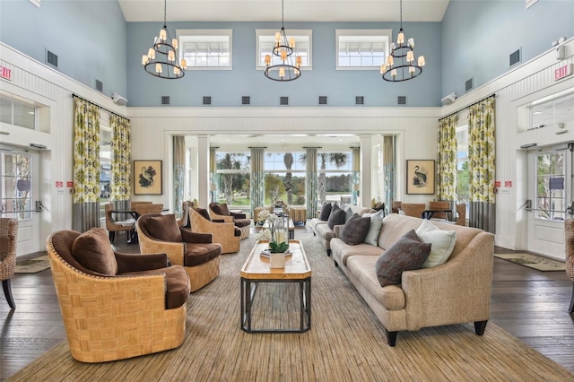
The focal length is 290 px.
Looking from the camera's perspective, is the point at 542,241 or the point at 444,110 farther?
the point at 444,110

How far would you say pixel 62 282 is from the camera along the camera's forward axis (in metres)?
2.06

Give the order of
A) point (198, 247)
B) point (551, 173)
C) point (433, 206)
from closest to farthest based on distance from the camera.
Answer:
point (198, 247) < point (551, 173) < point (433, 206)

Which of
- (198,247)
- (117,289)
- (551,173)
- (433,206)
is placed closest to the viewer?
(117,289)

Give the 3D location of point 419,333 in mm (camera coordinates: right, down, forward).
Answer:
(1155, 1241, 2553)

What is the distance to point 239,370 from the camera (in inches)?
81.0

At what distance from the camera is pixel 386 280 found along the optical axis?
241cm

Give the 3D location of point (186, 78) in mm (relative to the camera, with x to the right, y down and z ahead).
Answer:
(-3001, -3347, 8695)

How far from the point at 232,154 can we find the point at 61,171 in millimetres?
7272

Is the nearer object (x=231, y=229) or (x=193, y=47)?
(x=231, y=229)

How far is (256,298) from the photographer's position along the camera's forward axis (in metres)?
3.39

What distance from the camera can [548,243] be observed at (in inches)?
213

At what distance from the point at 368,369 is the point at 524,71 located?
655 centimetres

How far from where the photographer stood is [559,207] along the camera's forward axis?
5.29 m

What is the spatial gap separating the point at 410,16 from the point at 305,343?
948cm

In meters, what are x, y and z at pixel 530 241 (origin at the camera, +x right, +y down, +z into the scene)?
(4.86, 1.01, 5.83)

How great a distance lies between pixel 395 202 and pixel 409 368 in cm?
677

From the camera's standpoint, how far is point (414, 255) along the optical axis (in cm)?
237

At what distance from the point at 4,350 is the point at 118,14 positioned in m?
8.96

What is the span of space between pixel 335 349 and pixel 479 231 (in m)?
1.57

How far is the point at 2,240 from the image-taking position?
2.97 m

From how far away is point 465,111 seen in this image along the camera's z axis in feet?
24.8

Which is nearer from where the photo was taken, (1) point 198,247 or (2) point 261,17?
(1) point 198,247
